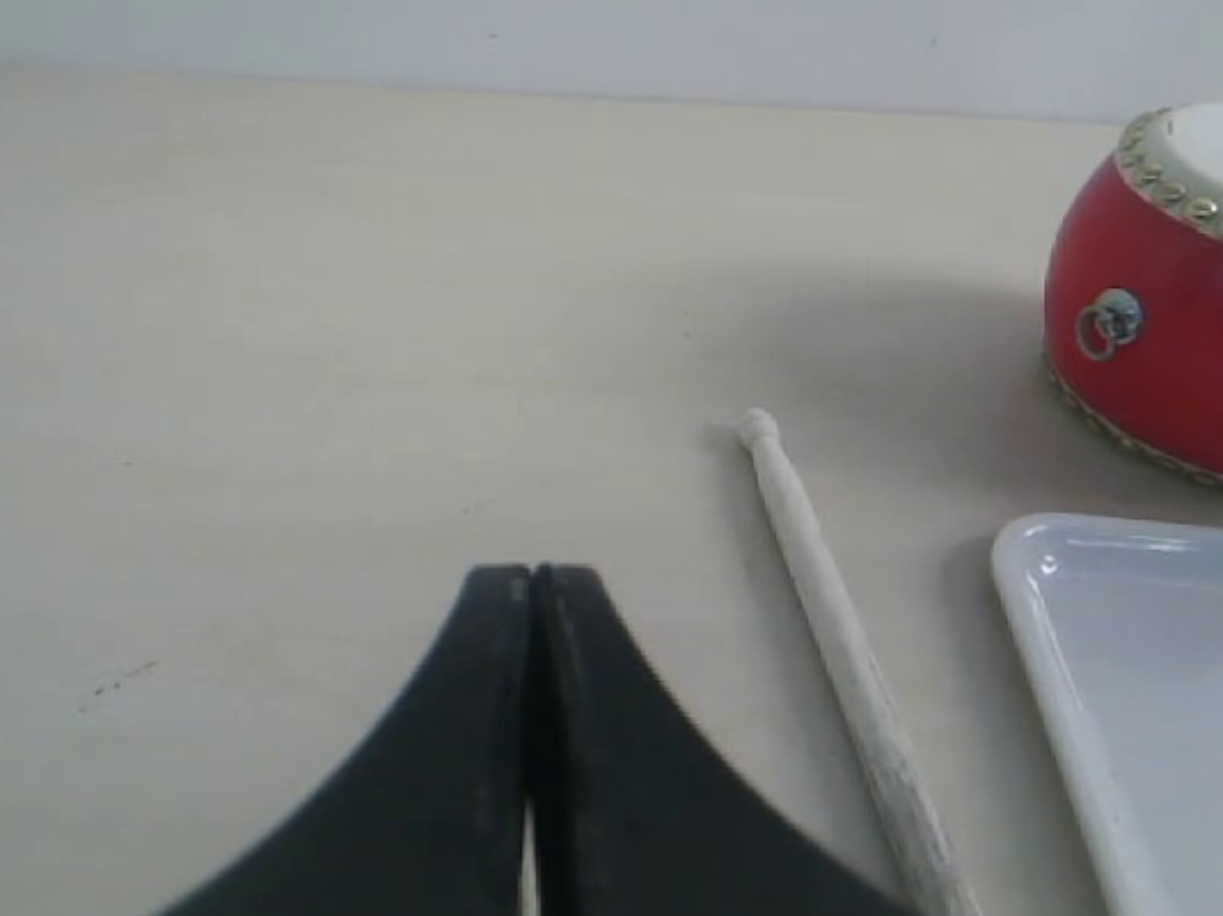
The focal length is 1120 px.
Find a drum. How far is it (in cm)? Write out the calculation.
Location: (1178, 298)
Endpoints: (1156, 113), (1156, 456)
Span in the image = 456 - 113 = 343 px
Real span ≈ 12.9 cm
Depth = focal length * real span / span in the image = 1120 * 12.9 / 343 = 42.1 cm
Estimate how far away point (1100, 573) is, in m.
0.374
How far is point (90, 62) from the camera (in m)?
0.697
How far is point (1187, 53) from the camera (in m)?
0.686
